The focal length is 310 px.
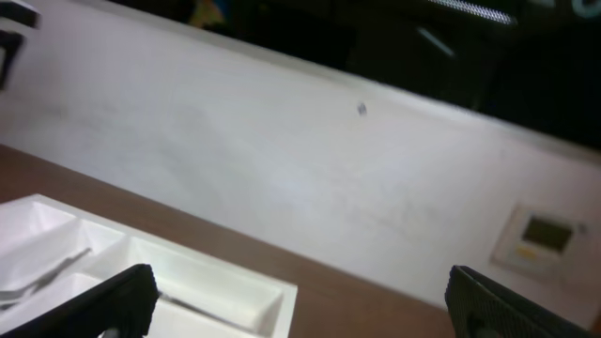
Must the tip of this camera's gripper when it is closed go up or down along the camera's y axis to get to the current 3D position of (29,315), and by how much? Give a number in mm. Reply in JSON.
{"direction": "down", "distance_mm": 113}

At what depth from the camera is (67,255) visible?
1.430ft

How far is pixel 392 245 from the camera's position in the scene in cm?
63.2

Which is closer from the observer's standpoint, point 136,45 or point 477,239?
point 477,239

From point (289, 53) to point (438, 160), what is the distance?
1.191 ft

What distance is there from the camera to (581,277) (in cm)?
57.7

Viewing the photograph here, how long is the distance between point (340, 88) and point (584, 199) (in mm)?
495

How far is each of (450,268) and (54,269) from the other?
2.223 ft

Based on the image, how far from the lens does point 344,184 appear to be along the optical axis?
62.7cm

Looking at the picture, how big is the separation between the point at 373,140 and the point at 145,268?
0.56m

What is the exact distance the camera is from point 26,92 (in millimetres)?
686

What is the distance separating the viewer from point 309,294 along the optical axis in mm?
535

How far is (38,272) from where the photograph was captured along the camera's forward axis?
0.39m

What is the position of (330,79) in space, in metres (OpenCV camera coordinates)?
(0.064, -0.175, 0.602)

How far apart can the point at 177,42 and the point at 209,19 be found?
83 mm

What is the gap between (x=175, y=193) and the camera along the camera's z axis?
0.68 m

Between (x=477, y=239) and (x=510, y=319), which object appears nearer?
(x=510, y=319)

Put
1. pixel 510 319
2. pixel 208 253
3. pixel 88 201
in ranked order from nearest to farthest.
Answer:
pixel 510 319
pixel 208 253
pixel 88 201

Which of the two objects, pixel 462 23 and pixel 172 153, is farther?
pixel 172 153

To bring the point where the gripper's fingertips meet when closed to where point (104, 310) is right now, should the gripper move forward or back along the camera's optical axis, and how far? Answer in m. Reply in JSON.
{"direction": "back", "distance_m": 0.023}

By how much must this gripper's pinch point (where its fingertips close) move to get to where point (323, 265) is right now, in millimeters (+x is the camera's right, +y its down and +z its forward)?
(55, 173, 556)

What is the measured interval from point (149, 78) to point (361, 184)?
501mm

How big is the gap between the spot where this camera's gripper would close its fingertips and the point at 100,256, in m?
0.40

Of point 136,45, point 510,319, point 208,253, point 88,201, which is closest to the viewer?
point 510,319

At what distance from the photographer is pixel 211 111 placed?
642 millimetres

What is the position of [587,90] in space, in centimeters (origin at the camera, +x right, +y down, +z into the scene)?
(54.5, -14.5, 56.8)

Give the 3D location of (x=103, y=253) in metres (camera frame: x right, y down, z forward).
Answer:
(-0.258, 0.113, 0.401)
